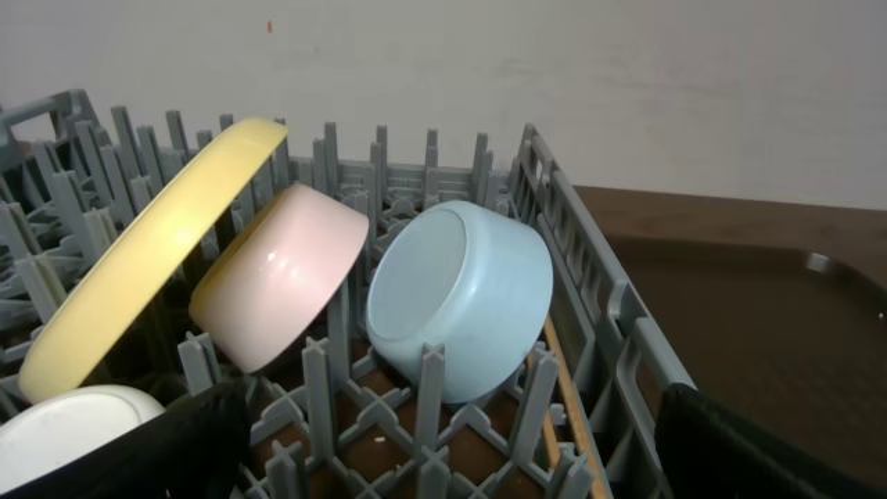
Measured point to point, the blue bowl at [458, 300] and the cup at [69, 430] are 5.9 inches apart.
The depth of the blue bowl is 8.6 inches.
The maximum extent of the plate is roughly 5.9 inches.
